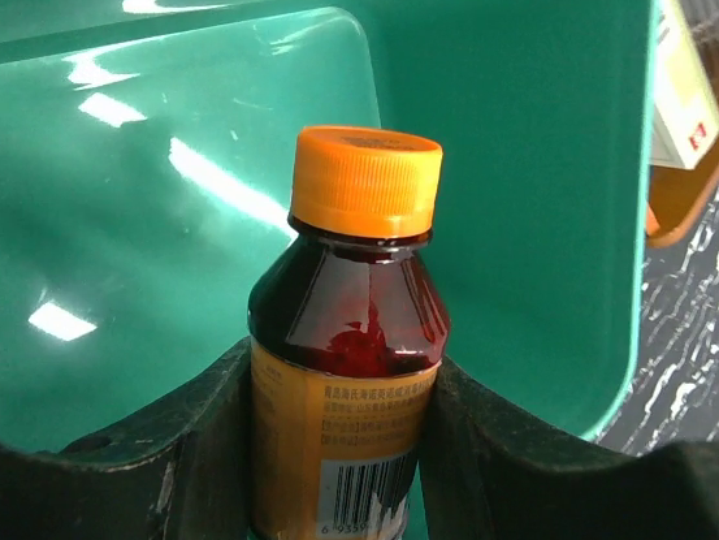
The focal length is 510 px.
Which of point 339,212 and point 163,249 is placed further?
point 163,249

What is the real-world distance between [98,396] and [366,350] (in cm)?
15.6

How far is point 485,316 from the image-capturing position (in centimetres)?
22.2

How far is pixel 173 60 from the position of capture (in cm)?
18.5

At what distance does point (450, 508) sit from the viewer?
3.55 inches

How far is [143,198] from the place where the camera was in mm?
191

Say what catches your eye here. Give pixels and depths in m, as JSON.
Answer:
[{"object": "box", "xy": [131, 228], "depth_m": 0.191}, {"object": "orange cap", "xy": [366, 186], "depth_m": 0.089}]

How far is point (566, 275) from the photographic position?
0.190 metres

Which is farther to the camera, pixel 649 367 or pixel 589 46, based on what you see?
pixel 649 367

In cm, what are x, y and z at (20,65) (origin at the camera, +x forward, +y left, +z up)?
(16.0, 10.9, 6.6)

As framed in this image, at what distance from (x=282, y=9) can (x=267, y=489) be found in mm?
177

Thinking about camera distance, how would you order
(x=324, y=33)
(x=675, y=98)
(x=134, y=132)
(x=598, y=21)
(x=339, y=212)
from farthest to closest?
(x=675, y=98), (x=324, y=33), (x=134, y=132), (x=598, y=21), (x=339, y=212)

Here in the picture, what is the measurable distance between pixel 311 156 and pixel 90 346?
0.149m

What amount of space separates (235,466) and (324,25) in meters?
0.178

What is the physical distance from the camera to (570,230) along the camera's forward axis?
0.602 ft

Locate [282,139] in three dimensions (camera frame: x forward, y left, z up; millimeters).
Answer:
(215, 32, 54)

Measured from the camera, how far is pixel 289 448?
0.331 feet

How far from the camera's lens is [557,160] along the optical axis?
7.09 inches
